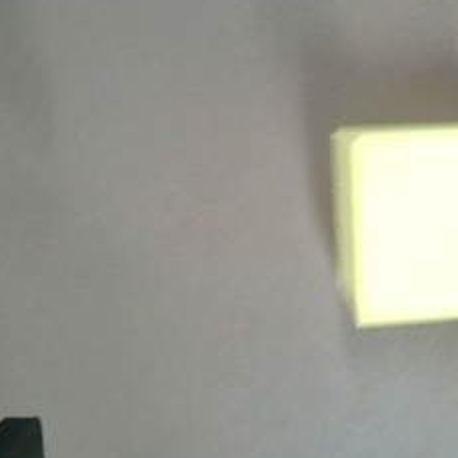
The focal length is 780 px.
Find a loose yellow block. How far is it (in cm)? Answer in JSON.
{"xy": [445, 227], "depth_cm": 24.9}
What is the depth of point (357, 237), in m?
0.249
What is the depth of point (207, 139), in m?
0.302
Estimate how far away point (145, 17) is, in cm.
29.6
